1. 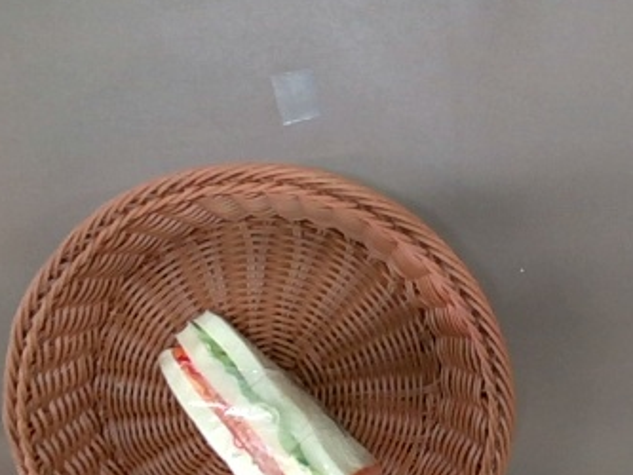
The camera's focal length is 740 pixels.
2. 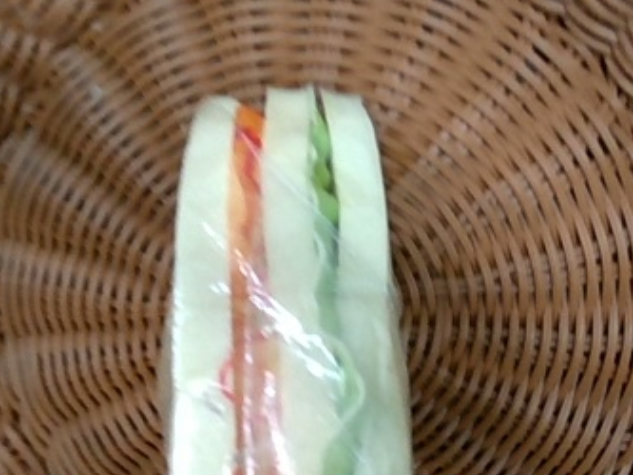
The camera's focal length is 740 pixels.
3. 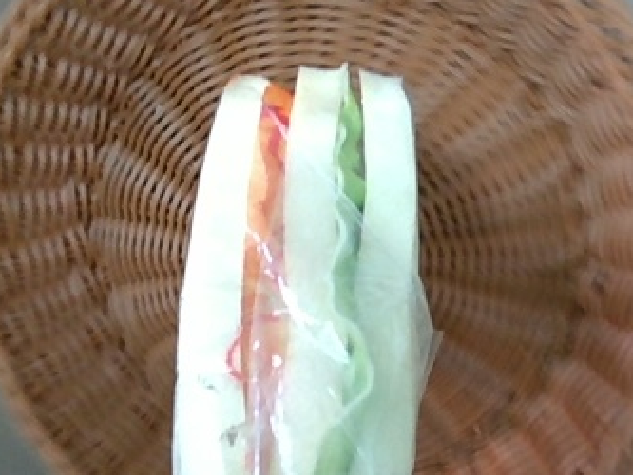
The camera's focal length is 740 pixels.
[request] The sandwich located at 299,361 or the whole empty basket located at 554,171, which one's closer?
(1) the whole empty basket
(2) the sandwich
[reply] (2) the sandwich
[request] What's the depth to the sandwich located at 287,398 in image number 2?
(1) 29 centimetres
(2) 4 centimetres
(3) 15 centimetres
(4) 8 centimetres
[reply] (3) 15 centimetres
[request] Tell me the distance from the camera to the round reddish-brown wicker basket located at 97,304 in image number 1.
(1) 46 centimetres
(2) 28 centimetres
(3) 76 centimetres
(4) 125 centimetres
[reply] (1) 46 centimetres
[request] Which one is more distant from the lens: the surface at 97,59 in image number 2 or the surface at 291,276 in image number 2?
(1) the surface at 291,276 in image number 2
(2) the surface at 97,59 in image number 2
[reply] (2) the surface at 97,59 in image number 2
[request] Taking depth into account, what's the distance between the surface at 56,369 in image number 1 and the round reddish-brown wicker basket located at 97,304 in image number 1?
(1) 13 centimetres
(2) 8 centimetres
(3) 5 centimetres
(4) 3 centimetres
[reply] (3) 5 centimetres
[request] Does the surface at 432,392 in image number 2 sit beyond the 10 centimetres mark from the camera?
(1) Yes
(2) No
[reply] (1) Yes
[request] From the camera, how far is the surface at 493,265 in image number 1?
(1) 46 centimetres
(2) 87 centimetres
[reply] (1) 46 centimetres
